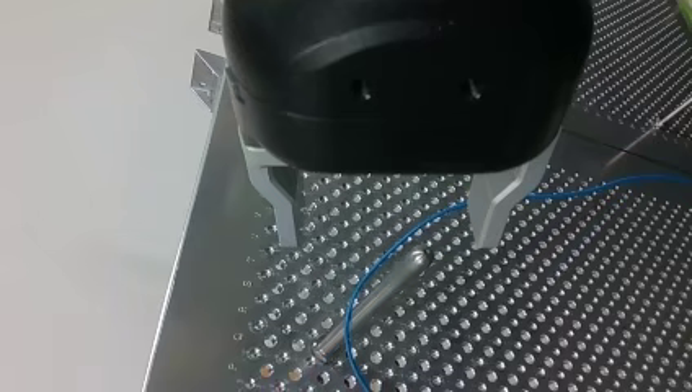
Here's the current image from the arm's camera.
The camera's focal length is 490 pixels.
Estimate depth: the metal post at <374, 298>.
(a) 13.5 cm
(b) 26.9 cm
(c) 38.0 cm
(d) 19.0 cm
(b)

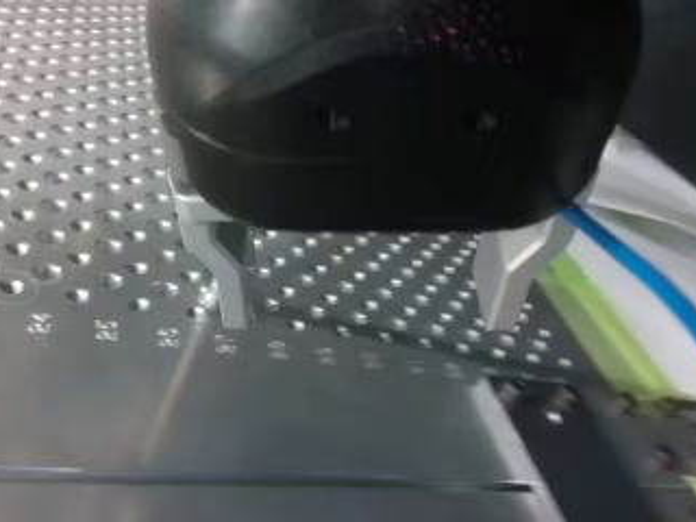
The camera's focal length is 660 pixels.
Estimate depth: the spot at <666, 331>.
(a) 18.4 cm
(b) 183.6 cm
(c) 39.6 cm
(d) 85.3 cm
(c)

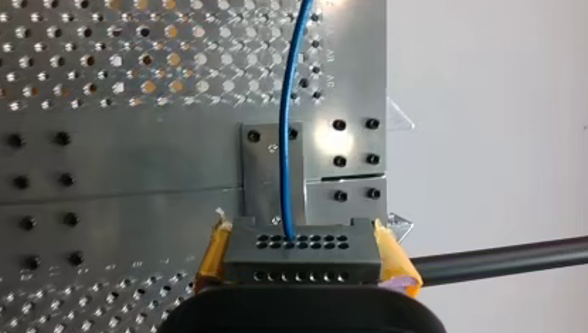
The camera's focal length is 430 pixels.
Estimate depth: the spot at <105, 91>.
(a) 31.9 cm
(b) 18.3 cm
(a)

